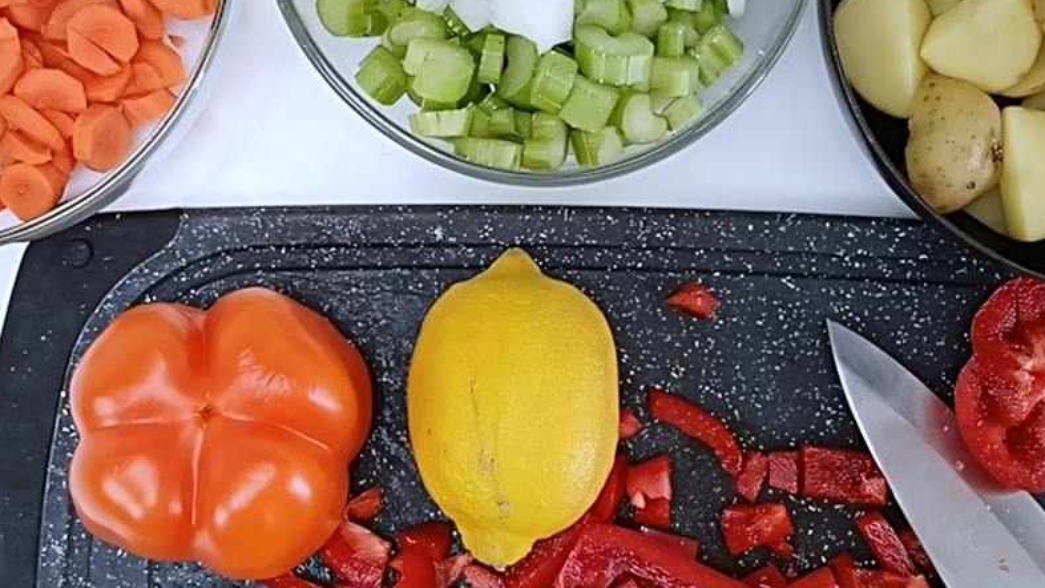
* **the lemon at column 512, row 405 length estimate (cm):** 8.3
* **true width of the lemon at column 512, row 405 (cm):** 5.5
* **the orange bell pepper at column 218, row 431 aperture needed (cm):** 8.3
